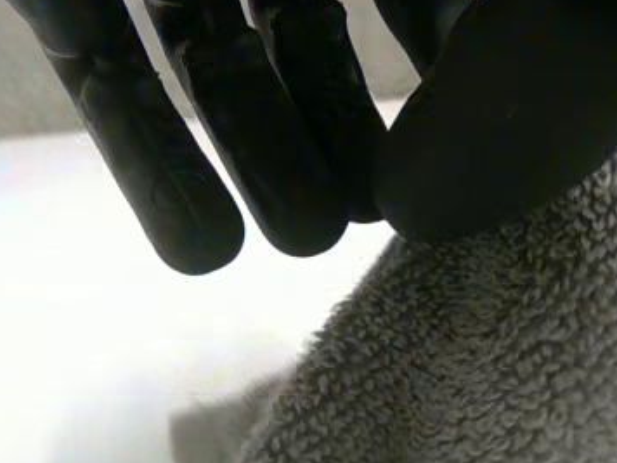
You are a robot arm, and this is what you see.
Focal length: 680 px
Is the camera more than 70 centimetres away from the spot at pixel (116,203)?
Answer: No
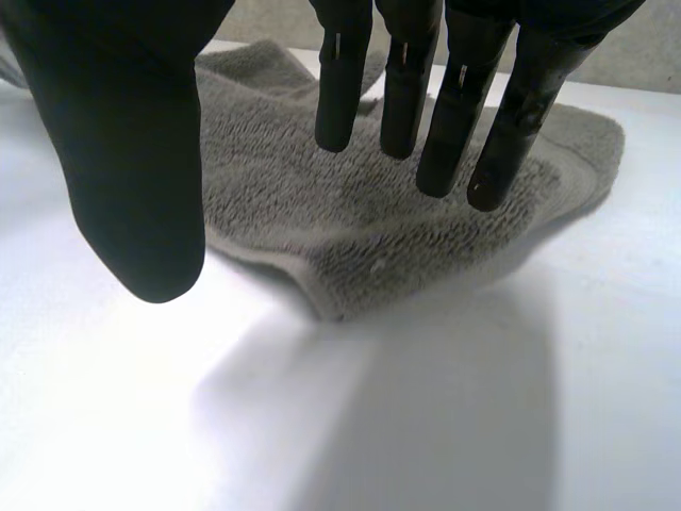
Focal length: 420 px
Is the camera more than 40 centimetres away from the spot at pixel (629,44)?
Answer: Yes
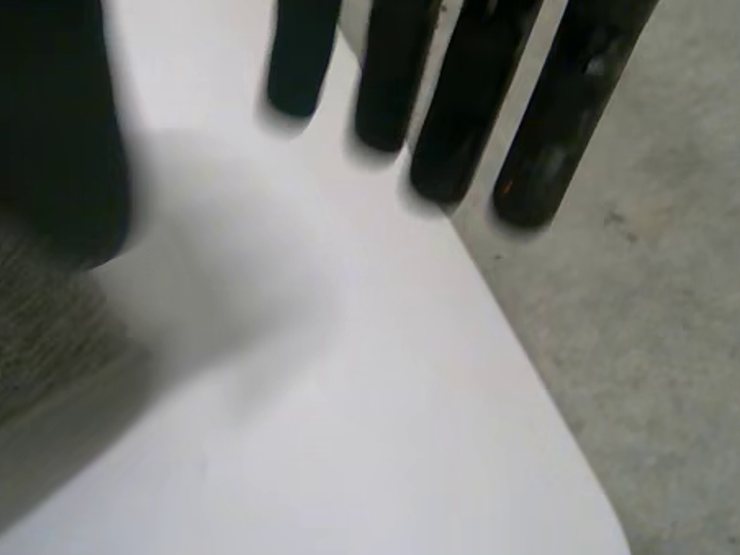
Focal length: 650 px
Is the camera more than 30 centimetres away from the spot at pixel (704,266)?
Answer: Yes
